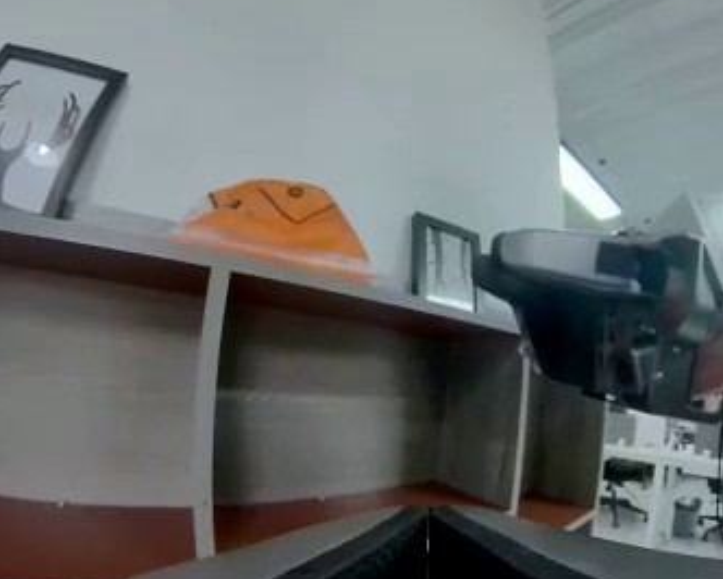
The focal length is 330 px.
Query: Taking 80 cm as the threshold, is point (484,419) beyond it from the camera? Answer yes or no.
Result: no
